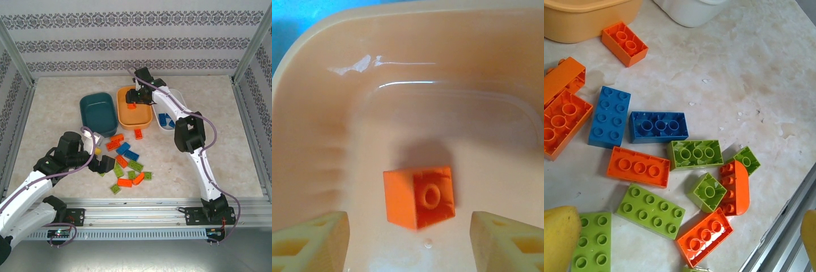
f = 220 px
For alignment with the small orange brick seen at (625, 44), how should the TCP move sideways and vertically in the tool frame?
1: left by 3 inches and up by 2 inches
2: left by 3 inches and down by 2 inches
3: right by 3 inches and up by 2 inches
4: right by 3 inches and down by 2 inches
1
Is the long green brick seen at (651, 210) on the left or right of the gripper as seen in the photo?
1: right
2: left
2
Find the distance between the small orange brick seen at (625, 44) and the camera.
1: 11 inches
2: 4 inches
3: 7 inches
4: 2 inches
1
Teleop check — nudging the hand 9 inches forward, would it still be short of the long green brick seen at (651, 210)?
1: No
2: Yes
1
